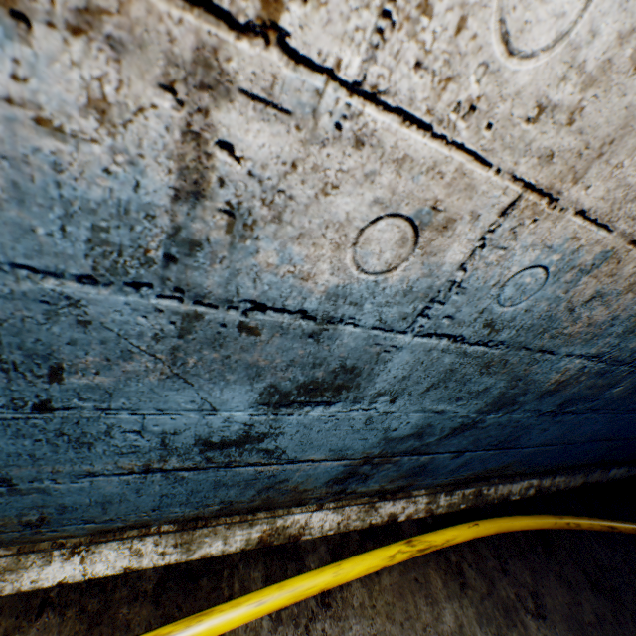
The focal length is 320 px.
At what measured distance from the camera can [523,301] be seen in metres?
0.72

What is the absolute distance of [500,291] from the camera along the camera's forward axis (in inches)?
26.6

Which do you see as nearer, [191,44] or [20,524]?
[191,44]

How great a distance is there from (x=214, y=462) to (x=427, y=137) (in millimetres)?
929

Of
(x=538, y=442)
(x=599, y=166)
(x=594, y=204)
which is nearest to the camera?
(x=599, y=166)

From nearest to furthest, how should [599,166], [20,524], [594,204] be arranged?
[599,166]
[594,204]
[20,524]

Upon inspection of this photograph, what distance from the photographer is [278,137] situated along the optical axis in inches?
14.6

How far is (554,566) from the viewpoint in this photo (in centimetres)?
192

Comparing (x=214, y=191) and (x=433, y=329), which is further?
(x=433, y=329)

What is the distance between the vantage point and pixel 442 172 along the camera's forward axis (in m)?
0.45

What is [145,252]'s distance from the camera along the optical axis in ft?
1.41

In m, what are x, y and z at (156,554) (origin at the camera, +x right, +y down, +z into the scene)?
(-0.59, 0.87, 1.17)

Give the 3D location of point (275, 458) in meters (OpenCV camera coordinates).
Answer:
(-0.13, 0.44, 0.99)

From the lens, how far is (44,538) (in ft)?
3.26

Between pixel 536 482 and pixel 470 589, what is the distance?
992 millimetres

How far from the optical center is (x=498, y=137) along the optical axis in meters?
0.44

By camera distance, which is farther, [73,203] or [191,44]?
[73,203]

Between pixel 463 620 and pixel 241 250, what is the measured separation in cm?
201

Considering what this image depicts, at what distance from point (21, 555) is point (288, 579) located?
921 mm

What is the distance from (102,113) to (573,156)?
2.07 ft

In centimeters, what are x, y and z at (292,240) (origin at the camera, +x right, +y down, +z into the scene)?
(-4, -11, 47)

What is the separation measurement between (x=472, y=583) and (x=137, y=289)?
2.12m

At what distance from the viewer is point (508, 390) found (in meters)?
1.06
